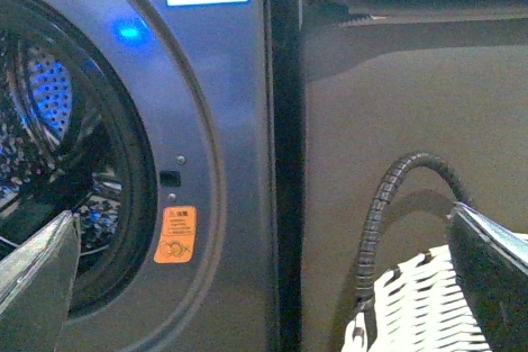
Tell me if the white wicker basket located at column 418, row 315 is further right than the fingers. Return a boolean.

true

Is the tool tip left of the orange sticker located at column 175, row 234? Return a boolean.

false

What advance is still needed to bring the fingertips level with the white wicker basket located at column 418, row 315? Report lengths in cm.

~13.4cm

In the direction the gripper is pointing, how far off is the orange sticker located at column 175, row 234? Report lengths in cm.

~22.2cm

